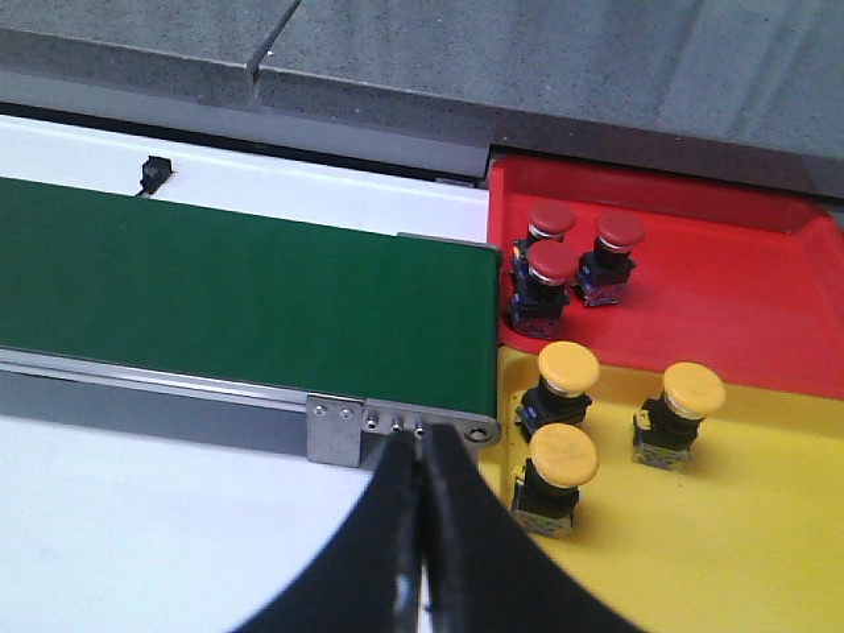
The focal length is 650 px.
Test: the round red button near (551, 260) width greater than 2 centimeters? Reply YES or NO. YES
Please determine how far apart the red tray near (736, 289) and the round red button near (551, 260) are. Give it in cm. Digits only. 21.5
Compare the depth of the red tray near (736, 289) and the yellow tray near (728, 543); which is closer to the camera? yellow tray
